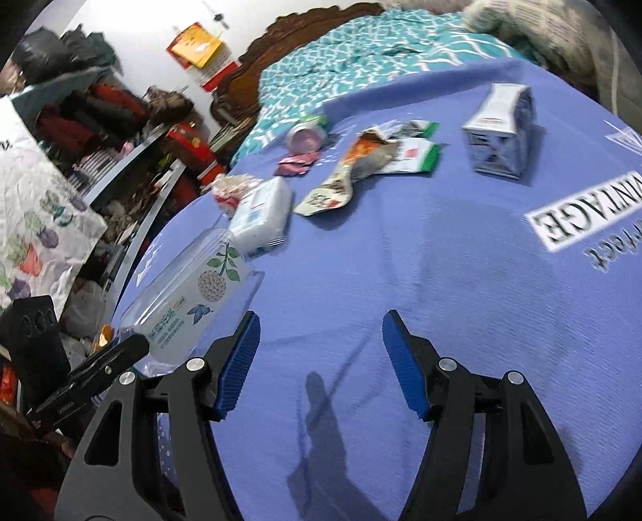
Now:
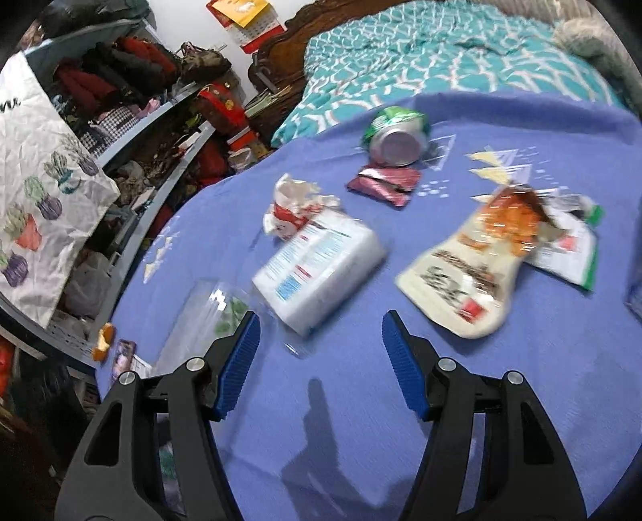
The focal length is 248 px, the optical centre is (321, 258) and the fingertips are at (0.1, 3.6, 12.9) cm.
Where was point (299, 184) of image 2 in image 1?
[239, 175]
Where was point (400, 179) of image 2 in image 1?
[305, 159]
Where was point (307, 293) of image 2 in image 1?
[245, 229]
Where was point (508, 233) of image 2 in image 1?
[355, 158]
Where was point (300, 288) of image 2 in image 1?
[241, 228]
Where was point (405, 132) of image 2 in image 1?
[309, 128]
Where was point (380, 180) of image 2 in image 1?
[292, 163]
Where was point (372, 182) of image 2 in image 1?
[287, 165]
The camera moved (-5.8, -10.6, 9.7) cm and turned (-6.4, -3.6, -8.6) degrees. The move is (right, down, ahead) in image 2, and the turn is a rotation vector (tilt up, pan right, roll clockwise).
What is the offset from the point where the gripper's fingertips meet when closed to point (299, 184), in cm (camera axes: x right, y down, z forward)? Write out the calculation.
Match in image 1: (239, 175)
Lens distortion: too large to triangulate
Depth ≈ 24.4 cm
Right of the camera ≈ -2.2 cm
Down from the camera ≈ -7.5 cm
Offset = (right, down, depth) - fingertips = (-2.2, -7.5, 24.4) - (0.1, 3.6, 12.9) = (-2.3, -11.1, 11.5) cm
If I closed now, would that point be between the fingertips? no
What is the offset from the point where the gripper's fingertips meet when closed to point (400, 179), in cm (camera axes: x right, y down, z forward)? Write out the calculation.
Match in image 1: (305, 159)
Lens distortion: too large to triangulate
Depth ≈ 23.8 cm
Right of the camera ≈ 8.2 cm
Down from the camera ≈ -8.2 cm
Offset = (right, down, depth) - fingertips = (8.2, -8.2, 23.8) - (0.1, 3.6, 12.9) = (8.1, -11.8, 10.9) cm
If I closed now, would that point be between the fingertips? no
